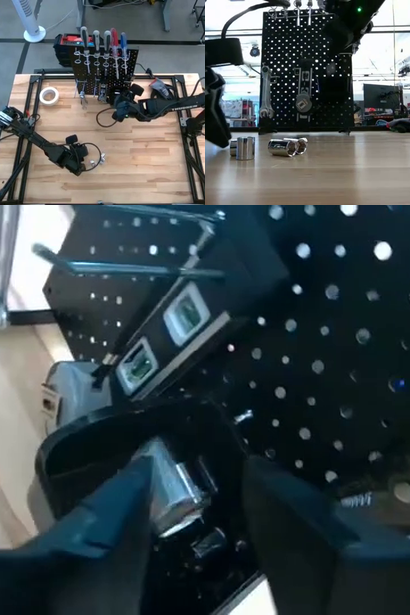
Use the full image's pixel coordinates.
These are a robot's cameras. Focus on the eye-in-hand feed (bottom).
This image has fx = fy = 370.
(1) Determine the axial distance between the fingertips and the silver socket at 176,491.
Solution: The silver socket at 176,491: 85 millimetres.
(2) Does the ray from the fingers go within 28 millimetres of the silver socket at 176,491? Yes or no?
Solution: no
